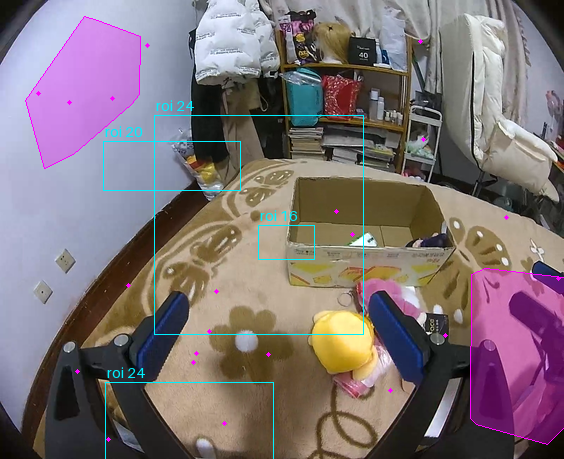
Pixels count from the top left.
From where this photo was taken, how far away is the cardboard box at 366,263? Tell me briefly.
0.274 meters, roughly.

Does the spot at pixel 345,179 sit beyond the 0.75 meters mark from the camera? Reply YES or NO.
NO

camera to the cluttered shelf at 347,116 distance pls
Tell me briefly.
1.038 meters, roughly.

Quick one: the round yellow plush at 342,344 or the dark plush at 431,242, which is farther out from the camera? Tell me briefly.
The dark plush is more distant.

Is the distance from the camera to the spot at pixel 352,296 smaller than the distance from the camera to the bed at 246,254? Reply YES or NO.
YES

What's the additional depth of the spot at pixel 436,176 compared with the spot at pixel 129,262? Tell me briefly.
by 0.224 meters

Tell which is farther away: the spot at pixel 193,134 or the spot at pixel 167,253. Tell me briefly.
The spot at pixel 193,134, by depth.

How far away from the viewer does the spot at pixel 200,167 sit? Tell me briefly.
Roughly 1.171 meters from the viewpoint.

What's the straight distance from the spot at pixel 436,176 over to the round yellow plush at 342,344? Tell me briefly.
Roughly 1.543 meters in a straight line.

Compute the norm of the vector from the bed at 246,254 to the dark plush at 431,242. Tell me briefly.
About 0.316 meters apart.

